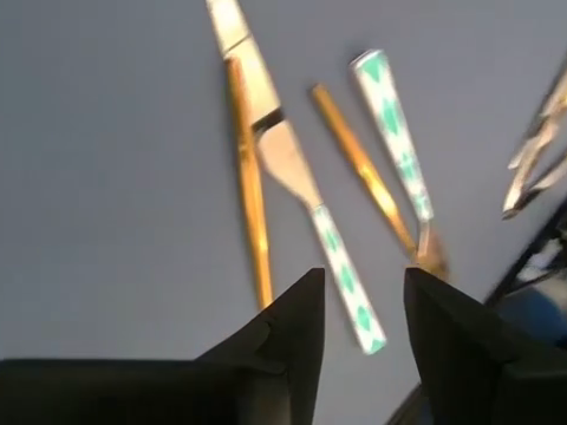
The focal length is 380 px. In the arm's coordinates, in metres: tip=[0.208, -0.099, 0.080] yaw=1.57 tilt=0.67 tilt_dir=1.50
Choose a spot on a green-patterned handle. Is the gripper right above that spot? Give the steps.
Green-patterned handle: pixel (370, 66)
Where the gripper would land: (227, 199)
Gap right in the picture: about 0.075 m
Gap up in the picture: about 0.055 m
Picture right, in the arm's axes = (cos(yaw), sin(yaw)) = (cos(1.57), sin(1.57)) = (0.001, 1.000)
Picture up, in the arm's axes = (-sin(yaw), cos(yaw)) = (-1.000, 0.001)
Move = gap right * picture right + gap up * picture up = 0.075 * (0.001, 1.000) + 0.055 * (-1.000, 0.001) = (-0.055, 0.075) m
Goal = tip + move = (0.208, -0.099) + (-0.055, 0.075) = (0.153, -0.024) m
Distance to move = sqrt((-0.055)^2 + 0.075^2) = 0.093 m
Lined up (within 0.02 m)? 0.093 >= 0.02, so no
